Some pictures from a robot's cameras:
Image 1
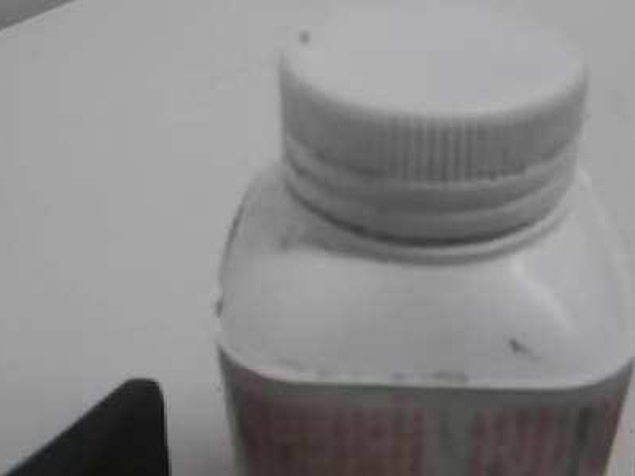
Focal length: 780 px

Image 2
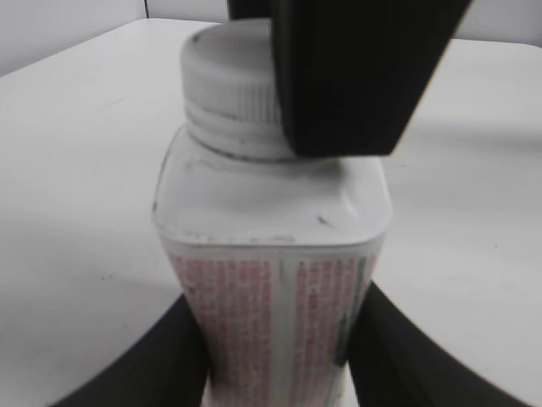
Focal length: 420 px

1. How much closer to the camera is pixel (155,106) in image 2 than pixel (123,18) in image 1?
0.127 metres.
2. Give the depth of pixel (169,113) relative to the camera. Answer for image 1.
Around 0.391 metres.
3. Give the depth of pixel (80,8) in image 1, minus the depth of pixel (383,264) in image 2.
0.327 metres.
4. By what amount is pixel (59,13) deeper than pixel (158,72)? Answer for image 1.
Around 0.094 metres.
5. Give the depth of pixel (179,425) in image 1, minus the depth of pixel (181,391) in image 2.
0.135 metres.
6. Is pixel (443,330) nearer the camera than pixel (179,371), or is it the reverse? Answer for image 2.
Pixel (179,371).
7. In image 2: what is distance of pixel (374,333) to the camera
Around 0.093 metres.
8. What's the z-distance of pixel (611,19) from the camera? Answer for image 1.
Around 0.486 metres.
